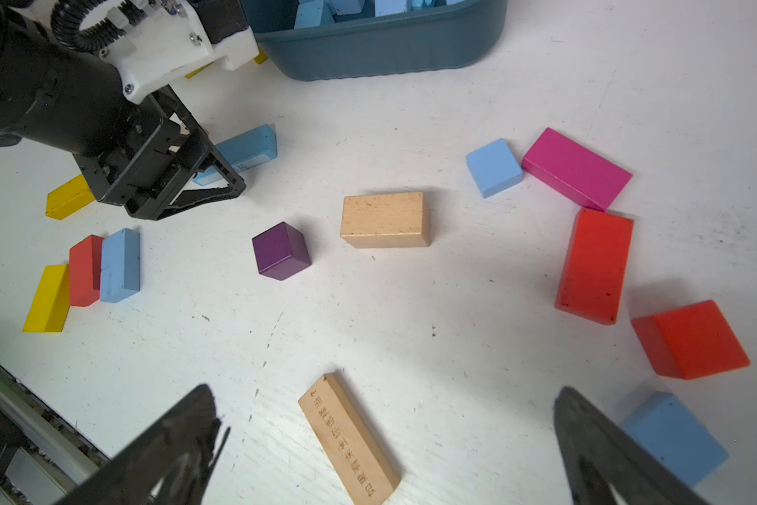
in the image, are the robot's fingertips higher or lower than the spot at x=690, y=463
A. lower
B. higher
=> B. higher
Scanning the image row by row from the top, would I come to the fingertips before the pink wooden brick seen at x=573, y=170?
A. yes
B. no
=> B. no
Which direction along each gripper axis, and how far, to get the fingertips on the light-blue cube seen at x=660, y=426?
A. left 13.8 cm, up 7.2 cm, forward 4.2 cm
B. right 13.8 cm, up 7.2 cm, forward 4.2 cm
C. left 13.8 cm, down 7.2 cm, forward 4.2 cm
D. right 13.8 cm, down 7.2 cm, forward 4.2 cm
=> D. right 13.8 cm, down 7.2 cm, forward 4.2 cm
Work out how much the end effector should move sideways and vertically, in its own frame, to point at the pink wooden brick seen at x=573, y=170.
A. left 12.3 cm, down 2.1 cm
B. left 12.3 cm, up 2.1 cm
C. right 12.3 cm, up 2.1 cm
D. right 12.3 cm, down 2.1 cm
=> C. right 12.3 cm, up 2.1 cm
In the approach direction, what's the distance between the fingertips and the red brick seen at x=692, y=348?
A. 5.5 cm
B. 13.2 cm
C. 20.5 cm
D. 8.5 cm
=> A. 5.5 cm
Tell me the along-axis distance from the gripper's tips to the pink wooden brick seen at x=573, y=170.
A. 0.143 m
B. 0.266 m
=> A. 0.143 m
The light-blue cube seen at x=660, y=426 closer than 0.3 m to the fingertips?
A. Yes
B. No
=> A. Yes
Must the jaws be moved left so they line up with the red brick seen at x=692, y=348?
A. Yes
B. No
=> B. No
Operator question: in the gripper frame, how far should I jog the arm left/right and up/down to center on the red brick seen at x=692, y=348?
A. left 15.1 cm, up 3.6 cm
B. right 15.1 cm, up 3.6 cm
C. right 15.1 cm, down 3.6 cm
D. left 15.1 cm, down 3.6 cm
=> C. right 15.1 cm, down 3.6 cm
